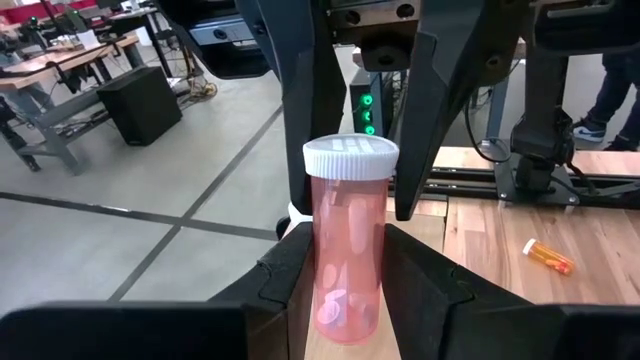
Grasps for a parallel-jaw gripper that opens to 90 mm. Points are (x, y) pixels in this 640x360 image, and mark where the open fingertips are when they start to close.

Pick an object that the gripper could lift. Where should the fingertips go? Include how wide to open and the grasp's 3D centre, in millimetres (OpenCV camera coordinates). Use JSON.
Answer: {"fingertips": [[537, 271], [549, 244]], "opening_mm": 64, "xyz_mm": [342, 116, 495]}

